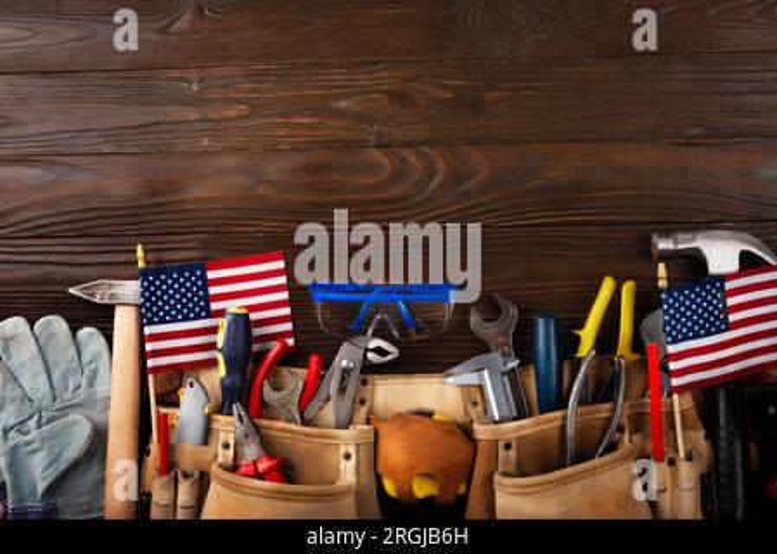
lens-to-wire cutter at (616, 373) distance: 4 feet
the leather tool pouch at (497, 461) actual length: 2 feet
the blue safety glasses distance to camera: 5 feet
